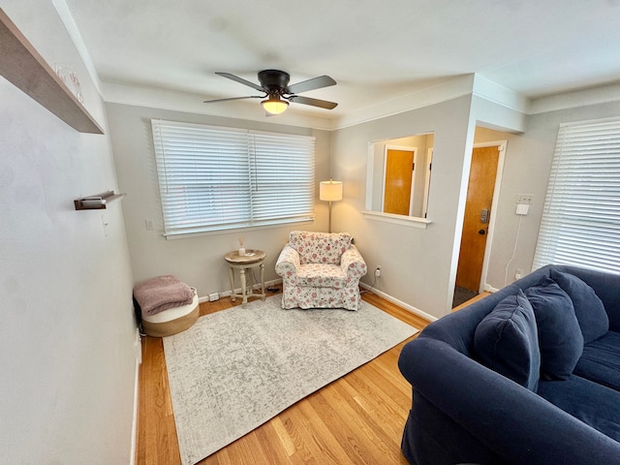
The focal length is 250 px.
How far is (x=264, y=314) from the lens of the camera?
114 inches

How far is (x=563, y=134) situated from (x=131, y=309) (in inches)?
184

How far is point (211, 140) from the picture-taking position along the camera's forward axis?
295 cm

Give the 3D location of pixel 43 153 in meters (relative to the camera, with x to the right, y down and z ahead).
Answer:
(-0.78, -0.23, 0.72)

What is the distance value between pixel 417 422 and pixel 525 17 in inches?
90.1

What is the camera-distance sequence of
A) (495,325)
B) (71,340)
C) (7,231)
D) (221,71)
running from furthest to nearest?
1. (221,71)
2. (495,325)
3. (71,340)
4. (7,231)

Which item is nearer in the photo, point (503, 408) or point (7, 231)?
point (7, 231)

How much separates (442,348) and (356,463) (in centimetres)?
88

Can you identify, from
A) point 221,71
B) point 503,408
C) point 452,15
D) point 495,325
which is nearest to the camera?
point 503,408

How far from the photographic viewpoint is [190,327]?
2.63m

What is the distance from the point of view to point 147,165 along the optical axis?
8.75 feet

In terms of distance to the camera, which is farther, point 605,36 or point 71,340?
point 605,36

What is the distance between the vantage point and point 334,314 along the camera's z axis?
9.49 ft

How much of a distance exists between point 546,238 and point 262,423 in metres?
3.48

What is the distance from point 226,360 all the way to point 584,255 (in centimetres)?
376

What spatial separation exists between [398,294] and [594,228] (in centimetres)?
205

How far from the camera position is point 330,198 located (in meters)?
3.54

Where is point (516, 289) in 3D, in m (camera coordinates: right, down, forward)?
(1.44, 0.39, 1.72)

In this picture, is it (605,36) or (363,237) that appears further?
(363,237)

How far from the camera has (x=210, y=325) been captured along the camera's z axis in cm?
269

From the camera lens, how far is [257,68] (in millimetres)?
2072

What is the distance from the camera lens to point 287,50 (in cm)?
179

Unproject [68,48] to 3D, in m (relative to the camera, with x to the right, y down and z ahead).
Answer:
(-1.25, -0.95, 1.28)
